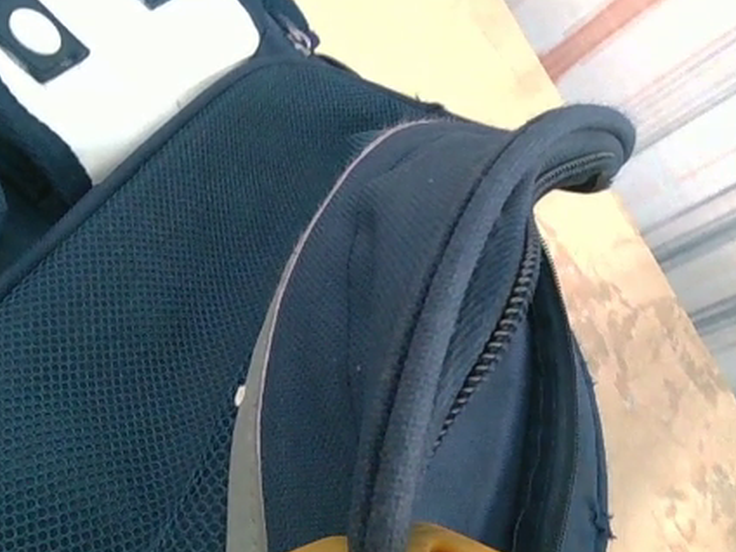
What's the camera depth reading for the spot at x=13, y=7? Approximately 176 mm.
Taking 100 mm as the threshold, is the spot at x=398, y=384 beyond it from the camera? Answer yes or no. No.
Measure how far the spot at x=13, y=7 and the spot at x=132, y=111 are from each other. approx 37 mm
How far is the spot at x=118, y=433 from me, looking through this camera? Roughly 146 mm from the viewpoint.
